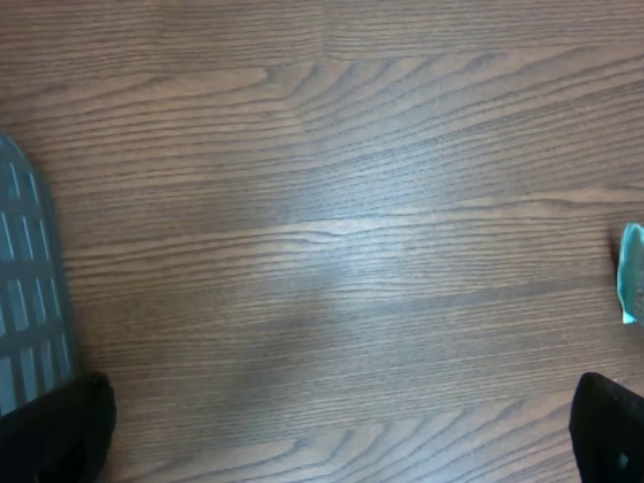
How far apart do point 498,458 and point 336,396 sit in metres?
0.142

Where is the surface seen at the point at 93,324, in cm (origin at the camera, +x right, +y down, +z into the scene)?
(-16.6, 6.0, 32.0)

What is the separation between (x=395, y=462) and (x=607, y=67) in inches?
14.51

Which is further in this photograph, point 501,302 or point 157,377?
point 501,302

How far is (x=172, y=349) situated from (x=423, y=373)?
192mm

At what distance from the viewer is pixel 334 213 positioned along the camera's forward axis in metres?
0.336

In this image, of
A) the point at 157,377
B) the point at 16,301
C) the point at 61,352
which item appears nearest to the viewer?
the point at 16,301

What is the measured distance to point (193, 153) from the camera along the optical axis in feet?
1.079

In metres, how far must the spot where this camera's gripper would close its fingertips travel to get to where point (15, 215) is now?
0.243

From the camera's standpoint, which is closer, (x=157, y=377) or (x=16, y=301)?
(x=16, y=301)

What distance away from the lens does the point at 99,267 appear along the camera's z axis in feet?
1.054

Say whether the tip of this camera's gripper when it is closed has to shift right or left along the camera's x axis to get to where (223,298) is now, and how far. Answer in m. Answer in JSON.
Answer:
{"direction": "left", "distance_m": 0.075}

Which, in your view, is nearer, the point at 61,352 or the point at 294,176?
the point at 61,352

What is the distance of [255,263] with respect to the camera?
1.083ft

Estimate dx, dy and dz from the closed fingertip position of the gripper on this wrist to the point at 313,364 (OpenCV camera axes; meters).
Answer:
(-0.008, 0.059, 0.237)

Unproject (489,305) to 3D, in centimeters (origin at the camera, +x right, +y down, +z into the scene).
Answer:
(13.4, 5.1, 34.4)

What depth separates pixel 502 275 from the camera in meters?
0.345

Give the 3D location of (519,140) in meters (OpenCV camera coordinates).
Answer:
(0.162, -0.083, 0.350)

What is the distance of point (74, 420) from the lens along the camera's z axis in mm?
84

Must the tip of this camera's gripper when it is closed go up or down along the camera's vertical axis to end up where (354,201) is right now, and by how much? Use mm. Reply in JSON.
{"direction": "up", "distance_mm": 64}

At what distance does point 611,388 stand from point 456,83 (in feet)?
1.034

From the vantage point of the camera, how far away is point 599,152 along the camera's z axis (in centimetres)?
35.5

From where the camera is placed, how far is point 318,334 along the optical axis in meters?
0.333

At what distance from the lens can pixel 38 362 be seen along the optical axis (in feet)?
0.796

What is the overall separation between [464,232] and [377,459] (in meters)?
0.190

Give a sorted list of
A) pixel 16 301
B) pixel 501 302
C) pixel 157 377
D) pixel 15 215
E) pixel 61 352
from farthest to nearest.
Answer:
1. pixel 501 302
2. pixel 157 377
3. pixel 61 352
4. pixel 15 215
5. pixel 16 301

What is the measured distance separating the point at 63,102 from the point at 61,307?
149 millimetres
